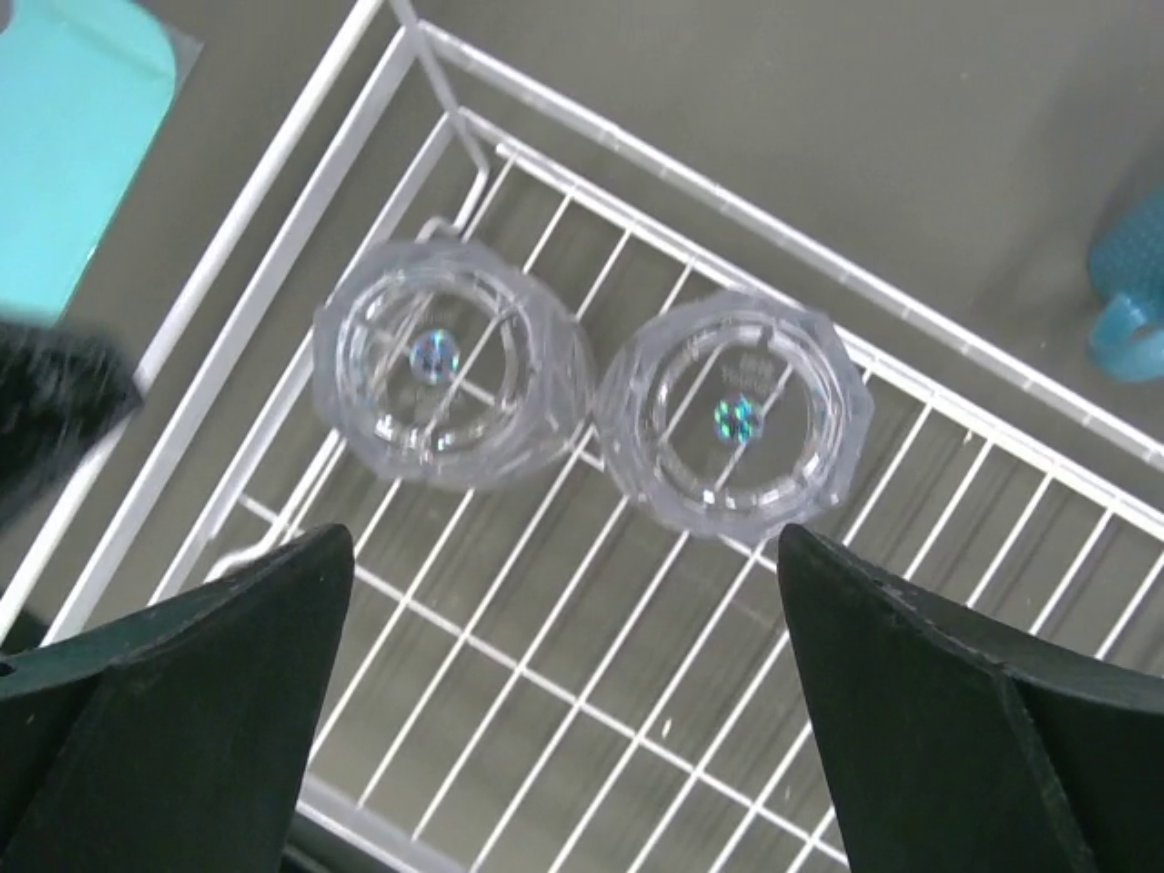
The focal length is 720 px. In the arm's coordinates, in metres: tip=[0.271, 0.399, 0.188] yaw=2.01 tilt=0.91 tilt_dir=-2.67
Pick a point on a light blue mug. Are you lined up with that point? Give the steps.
Light blue mug: pixel (1124, 262)
Where the gripper would land if it went straight down: (584, 501)
Offset right in the image ≈ 0.216 m
Offset up in the image ≈ 0.097 m
Image right, in the arm's axes = (cos(yaw), sin(yaw)) = (cos(2.01), sin(2.01)) = (-0.425, 0.905)
Image up, in the arm's axes = (-sin(yaw), cos(yaw)) = (-0.905, -0.425)
Move = offset right × image right + offset up × image up = 0.216 × (-0.425, 0.905) + 0.097 × (-0.905, -0.425) = (-0.180, 0.154) m
Goal = tip + move = (0.271, 0.399) + (-0.180, 0.154) = (0.091, 0.553) m
Length of the move = √((-0.180)² + 0.154²) = 0.237 m
Lined up (within 0.02 m)? 0.237 ≥ 0.02, so no
